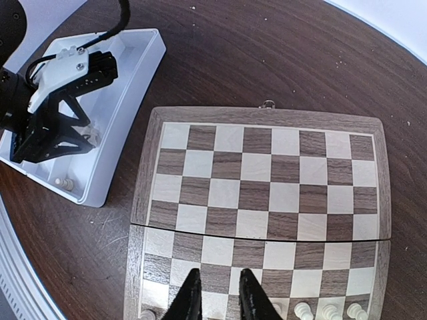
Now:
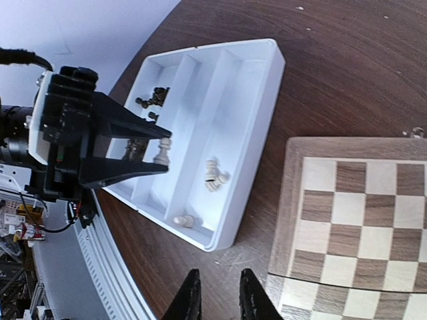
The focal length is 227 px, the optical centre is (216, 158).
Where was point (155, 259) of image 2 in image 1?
[41, 226]
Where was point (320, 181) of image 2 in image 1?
[175, 141]
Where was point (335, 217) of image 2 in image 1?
[186, 170]
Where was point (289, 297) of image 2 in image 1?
[149, 246]
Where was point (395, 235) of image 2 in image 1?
[243, 187]
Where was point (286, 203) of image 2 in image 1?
[145, 159]
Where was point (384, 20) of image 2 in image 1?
[263, 21]
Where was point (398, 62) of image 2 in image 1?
[265, 53]
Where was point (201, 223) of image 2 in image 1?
[79, 184]
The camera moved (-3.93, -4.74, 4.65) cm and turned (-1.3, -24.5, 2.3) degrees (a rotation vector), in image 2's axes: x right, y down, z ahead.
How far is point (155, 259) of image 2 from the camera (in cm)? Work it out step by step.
In image 1: (41, 226)
Lens distortion: too large to triangulate
Estimated depth ≈ 31.7 cm
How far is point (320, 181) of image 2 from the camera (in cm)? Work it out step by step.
In image 1: (175, 141)
Lens distortion: too large to triangulate
Estimated depth ≈ 20.3 cm
